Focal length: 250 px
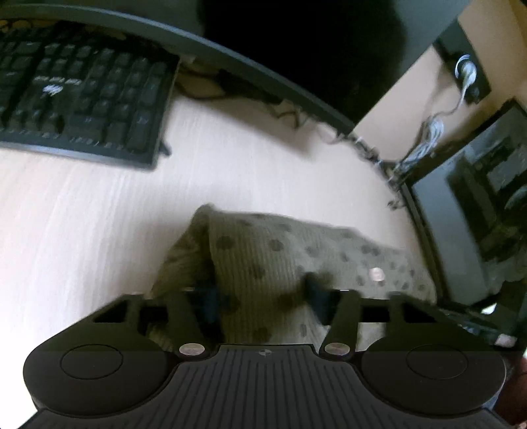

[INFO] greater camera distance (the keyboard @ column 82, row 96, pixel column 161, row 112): Pixel column 161, row 112
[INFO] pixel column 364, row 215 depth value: 38 cm
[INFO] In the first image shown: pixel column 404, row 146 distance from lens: 51 cm
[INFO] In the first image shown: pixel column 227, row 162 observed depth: 26 cm
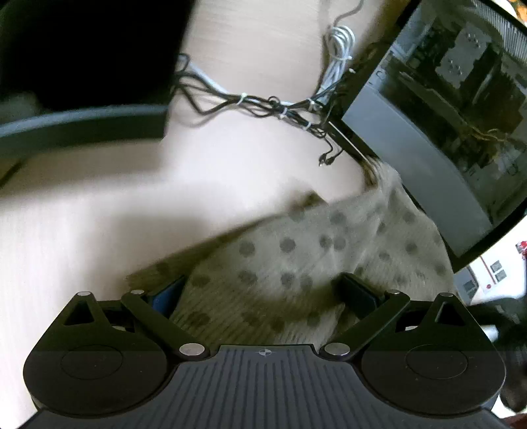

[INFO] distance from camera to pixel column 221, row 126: 29 cm
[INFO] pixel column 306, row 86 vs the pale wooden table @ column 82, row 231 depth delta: 25 cm
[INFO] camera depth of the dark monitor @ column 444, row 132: 28 cm
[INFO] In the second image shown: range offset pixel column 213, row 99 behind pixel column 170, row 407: 26 cm
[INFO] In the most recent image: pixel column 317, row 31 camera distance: 30 cm
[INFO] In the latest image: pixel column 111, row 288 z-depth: 13 cm
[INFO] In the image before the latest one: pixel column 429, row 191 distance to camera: 47 cm
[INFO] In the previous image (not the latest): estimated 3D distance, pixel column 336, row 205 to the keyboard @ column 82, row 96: 33 cm
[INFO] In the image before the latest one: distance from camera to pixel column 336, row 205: 34 cm
